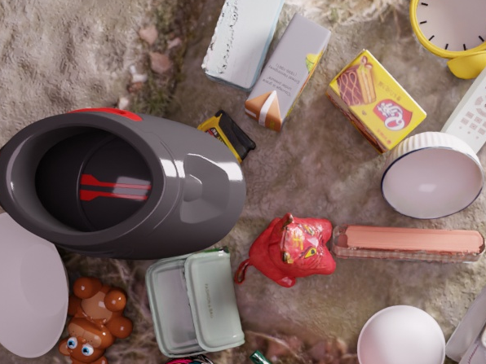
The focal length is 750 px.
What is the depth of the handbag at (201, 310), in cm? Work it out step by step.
Edges: (186, 254), (205, 353)
Physical size ≈ 12.1 cm
Size in pixels = √((205 - 186)² + (353 - 254)²) = 101 px
Depth = focal length × physical size / size in pixels = 750 × 12.1 / 101 = 89.9 cm
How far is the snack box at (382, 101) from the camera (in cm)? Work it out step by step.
Edges: (343, 67), (407, 136)
Physical size ≈ 11.1 cm
Size in pixels = √((407 - 343)² + (136 - 67)²) = 94 px
Depth = focal length × physical size / size in pixels = 750 × 11.1 / 94 = 88.6 cm
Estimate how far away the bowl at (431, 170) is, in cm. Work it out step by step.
Edges: (381, 176), (483, 176)
Physical size ≈ 12.0 cm
Size in pixels = 483 - 381 = 102 px
Depth = focal length × physical size / size in pixels = 750 × 12.0 / 102 = 88.2 cm
